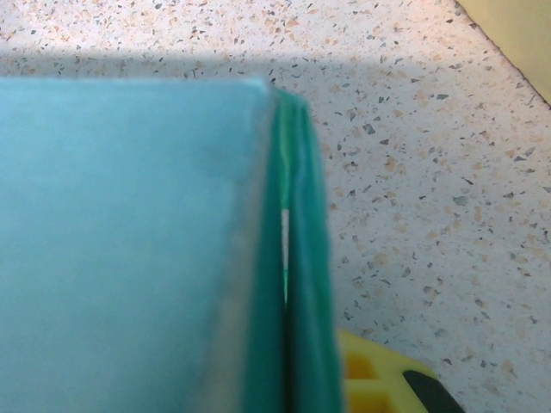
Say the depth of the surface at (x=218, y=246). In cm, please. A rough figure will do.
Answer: Roughly 11 cm
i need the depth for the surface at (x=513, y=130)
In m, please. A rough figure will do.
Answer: Roughly 0.11 m
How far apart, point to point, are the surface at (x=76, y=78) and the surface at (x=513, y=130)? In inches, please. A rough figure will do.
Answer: Roughly 7 in
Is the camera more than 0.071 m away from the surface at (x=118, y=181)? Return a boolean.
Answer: True
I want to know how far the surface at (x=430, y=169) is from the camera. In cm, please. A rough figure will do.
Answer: Roughly 12 cm
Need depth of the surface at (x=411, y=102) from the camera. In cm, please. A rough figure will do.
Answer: Roughly 12 cm
